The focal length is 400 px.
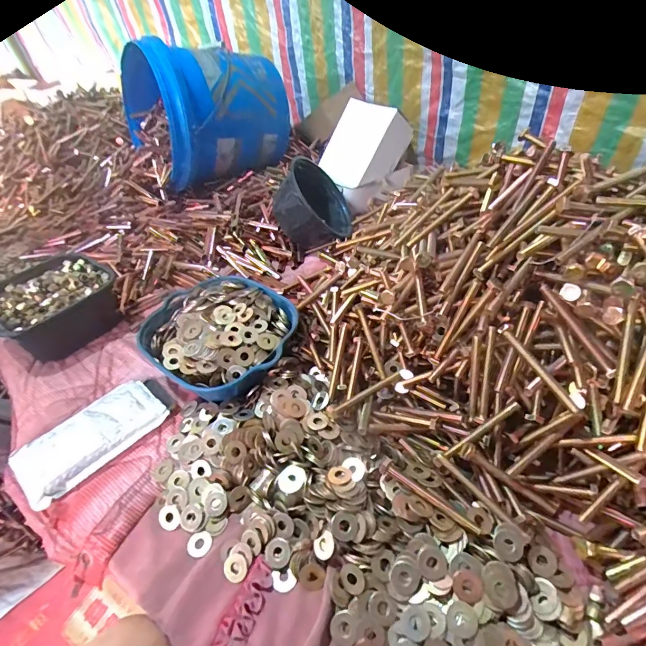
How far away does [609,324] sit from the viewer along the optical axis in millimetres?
373

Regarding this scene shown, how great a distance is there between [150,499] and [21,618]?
2.015 ft

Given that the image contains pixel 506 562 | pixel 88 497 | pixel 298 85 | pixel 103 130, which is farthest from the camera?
pixel 298 85

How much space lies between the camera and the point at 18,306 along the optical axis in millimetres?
568

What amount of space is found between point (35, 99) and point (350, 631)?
8.968 ft

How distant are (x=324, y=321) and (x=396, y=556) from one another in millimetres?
303

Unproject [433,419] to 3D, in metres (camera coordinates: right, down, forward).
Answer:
(0.120, 0.104, 0.433)

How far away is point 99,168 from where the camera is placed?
0.95 meters

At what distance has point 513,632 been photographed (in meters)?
0.34

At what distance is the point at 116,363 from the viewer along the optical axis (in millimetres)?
582

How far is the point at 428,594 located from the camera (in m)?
0.35

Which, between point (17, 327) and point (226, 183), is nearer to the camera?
point (17, 327)

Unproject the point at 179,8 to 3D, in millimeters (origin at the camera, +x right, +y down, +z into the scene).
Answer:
(-443, -969, 1232)

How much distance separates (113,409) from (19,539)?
614 millimetres

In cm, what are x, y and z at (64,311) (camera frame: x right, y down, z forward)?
(-37.3, -1.6, 57.6)

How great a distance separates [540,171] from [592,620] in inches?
17.67

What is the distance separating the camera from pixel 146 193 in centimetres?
85.0

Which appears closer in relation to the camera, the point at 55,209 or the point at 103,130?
the point at 55,209

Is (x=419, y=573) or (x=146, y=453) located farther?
(x=146, y=453)

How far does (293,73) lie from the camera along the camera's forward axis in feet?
3.60

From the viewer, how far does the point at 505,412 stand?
0.41 metres

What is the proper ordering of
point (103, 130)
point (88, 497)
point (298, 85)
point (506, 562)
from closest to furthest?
point (506, 562) → point (88, 497) → point (103, 130) → point (298, 85)

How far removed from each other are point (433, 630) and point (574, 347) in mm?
289
